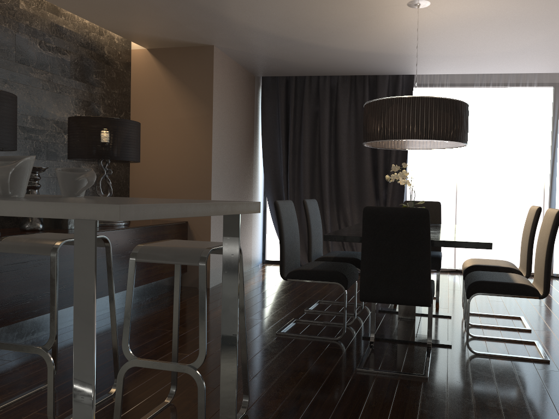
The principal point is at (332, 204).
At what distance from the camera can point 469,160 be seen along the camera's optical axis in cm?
626

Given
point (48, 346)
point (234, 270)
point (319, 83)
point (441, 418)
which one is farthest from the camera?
point (319, 83)

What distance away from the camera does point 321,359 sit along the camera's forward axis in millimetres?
2976

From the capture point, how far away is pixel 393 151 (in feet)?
20.4

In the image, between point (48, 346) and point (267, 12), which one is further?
point (267, 12)

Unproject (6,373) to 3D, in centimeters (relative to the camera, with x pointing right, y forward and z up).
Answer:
(-178, 263, -92)

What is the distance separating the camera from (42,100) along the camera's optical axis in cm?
404

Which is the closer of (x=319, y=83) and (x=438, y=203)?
(x=438, y=203)

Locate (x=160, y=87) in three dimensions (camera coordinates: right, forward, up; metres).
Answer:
(-1.81, 5.06, 1.24)

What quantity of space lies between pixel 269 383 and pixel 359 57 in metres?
3.73

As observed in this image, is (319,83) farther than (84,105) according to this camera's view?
Yes

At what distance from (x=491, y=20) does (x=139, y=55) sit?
3.56 metres

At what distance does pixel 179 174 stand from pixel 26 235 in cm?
285

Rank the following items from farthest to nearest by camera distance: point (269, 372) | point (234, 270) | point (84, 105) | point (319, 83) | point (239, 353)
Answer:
point (319, 83)
point (84, 105)
point (239, 353)
point (269, 372)
point (234, 270)

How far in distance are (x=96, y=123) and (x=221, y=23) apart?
137cm

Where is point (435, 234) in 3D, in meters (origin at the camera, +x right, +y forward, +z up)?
(0.72, 3.35, -0.21)

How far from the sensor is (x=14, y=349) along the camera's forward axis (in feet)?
6.83

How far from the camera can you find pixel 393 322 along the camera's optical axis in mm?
3868

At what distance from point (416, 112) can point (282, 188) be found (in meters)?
3.52

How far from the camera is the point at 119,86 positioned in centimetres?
498

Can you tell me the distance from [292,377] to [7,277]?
6.21ft

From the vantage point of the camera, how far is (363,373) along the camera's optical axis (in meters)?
2.75

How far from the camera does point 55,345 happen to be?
251 cm
